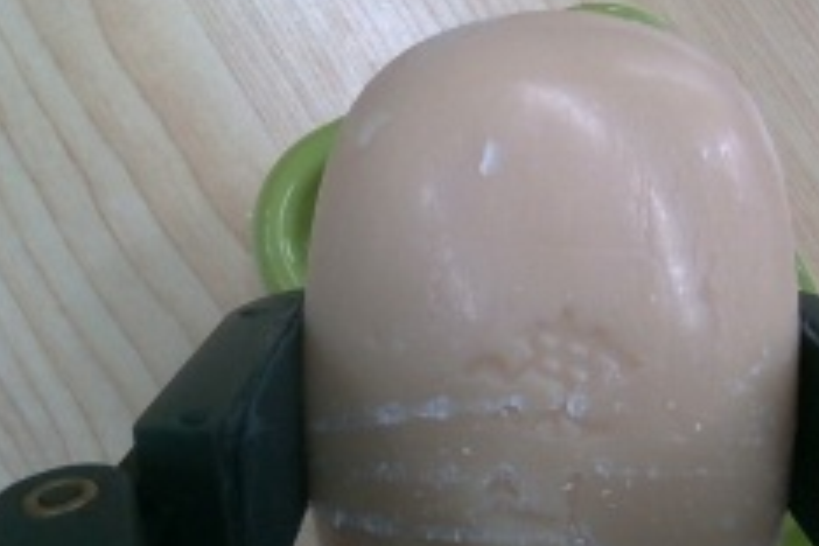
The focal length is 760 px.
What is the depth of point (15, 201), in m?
0.16
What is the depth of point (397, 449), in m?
0.08
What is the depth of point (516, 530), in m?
0.08
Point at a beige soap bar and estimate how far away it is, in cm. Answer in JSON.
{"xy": [551, 278], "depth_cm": 7.5}
